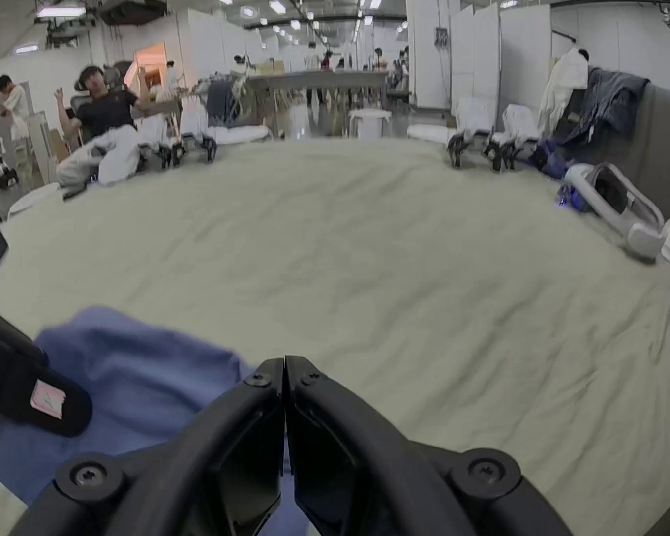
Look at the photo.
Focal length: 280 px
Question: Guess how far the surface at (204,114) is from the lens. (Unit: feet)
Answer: 2.5 feet.

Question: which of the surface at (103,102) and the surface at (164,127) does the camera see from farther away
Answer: The surface at (103,102).

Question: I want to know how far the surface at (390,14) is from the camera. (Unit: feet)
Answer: 15.4 feet.

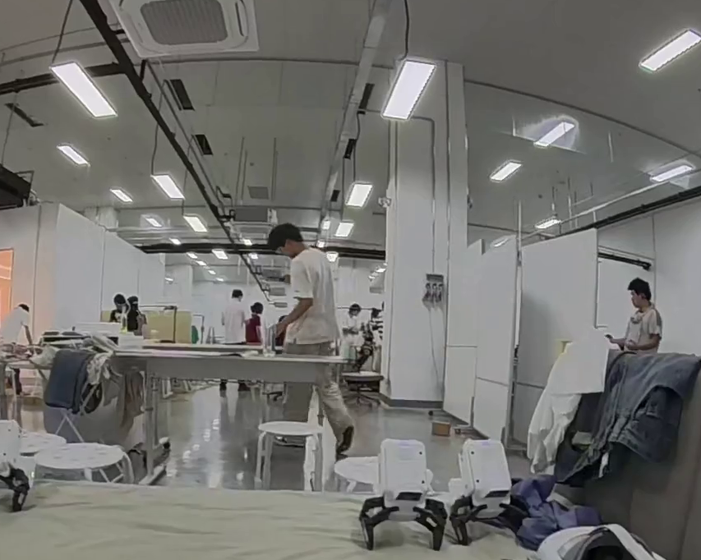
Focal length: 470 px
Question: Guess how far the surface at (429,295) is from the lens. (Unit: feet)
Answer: 20.5 feet.

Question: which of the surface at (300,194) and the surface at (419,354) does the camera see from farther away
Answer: The surface at (300,194).

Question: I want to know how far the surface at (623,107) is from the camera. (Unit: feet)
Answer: 22.1 feet.

